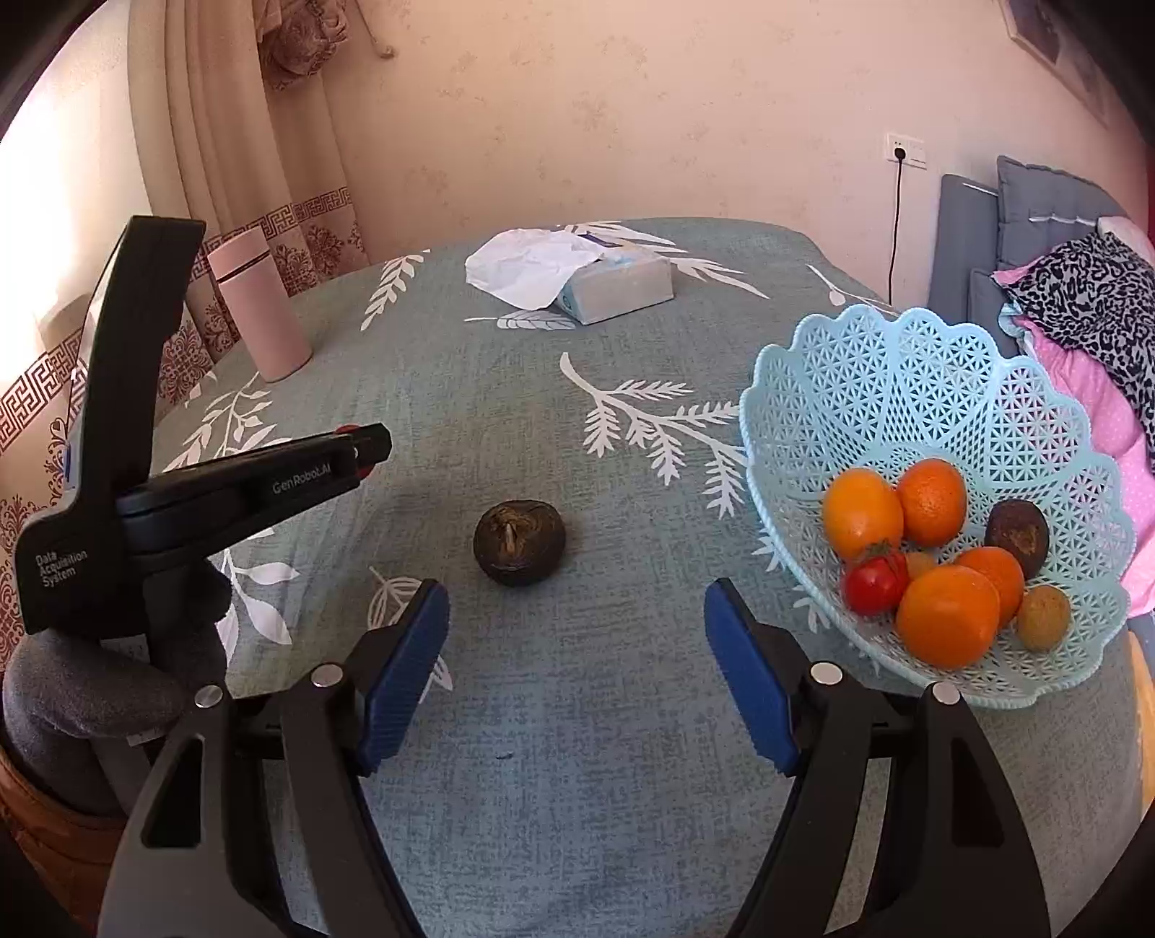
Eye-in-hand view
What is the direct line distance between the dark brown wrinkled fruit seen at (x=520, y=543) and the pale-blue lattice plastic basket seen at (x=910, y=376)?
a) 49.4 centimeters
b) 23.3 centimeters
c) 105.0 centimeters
b

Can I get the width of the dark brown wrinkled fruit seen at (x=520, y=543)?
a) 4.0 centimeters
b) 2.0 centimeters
a

